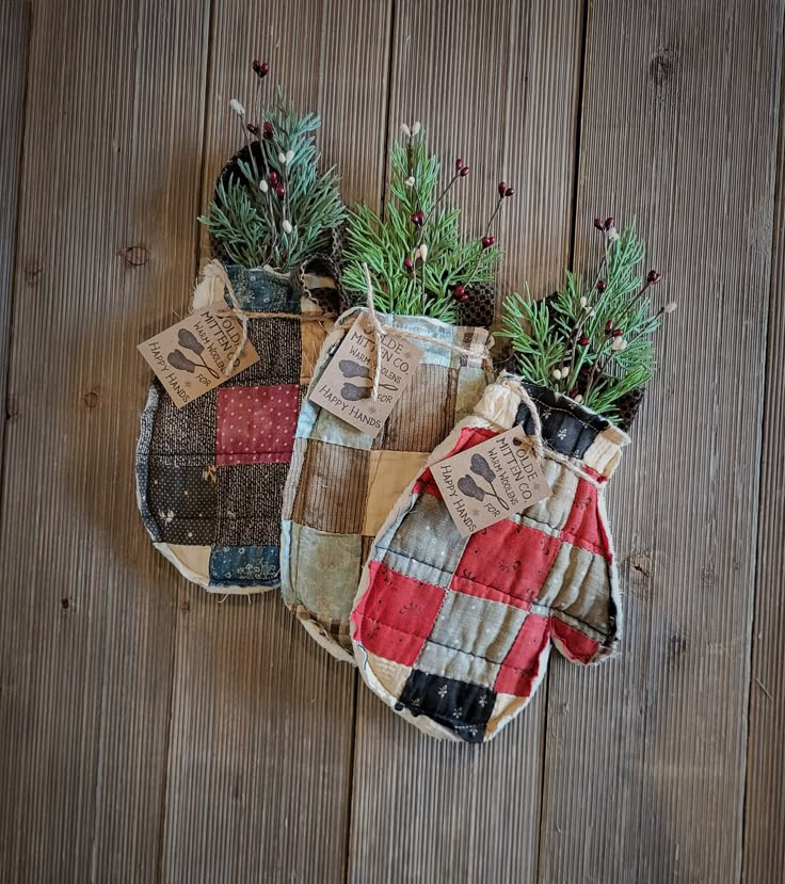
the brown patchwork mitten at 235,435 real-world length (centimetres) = 21.6
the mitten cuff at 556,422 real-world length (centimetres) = 9.6
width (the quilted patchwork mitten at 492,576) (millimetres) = 168
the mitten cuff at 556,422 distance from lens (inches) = 22.9
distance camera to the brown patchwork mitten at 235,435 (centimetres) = 61.6
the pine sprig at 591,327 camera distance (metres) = 0.599
